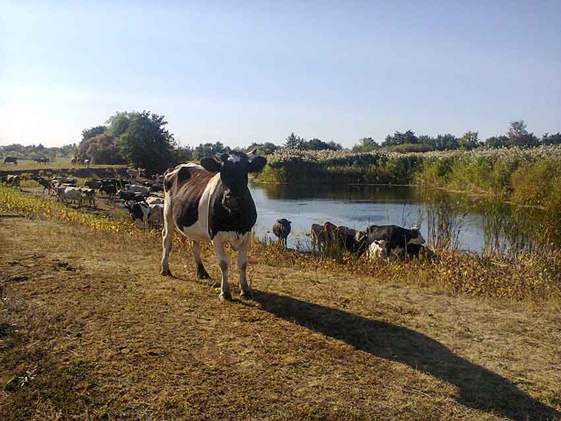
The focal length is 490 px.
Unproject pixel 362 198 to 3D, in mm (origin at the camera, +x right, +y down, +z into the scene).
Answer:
(5236, -784, 31422)

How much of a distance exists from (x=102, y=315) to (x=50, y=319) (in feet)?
1.67

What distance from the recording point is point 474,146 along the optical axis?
221 feet

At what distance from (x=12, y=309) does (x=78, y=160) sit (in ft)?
154

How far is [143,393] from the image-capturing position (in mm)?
3764

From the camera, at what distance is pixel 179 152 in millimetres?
43594

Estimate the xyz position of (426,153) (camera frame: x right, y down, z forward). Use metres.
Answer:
(13.60, -5.31, 45.50)

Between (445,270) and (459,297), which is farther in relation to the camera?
(445,270)

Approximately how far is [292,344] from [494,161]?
3066 centimetres

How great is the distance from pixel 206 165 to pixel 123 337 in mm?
2381

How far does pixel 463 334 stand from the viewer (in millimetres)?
5320

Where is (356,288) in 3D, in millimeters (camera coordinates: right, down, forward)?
(1115, 1134, 7156)

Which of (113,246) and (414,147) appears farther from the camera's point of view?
(414,147)

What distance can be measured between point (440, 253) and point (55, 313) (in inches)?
349

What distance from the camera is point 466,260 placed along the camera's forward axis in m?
10.1

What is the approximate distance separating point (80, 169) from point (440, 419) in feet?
130

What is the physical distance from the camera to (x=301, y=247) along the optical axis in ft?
45.3

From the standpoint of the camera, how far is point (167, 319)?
5.23m

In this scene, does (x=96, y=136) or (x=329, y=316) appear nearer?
(x=329, y=316)

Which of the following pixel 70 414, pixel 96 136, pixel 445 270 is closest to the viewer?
pixel 70 414

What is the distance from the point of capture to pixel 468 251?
1355 cm

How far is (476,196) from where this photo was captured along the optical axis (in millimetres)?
28578

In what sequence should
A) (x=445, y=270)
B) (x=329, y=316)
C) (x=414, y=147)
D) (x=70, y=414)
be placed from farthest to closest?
1. (x=414, y=147)
2. (x=445, y=270)
3. (x=329, y=316)
4. (x=70, y=414)
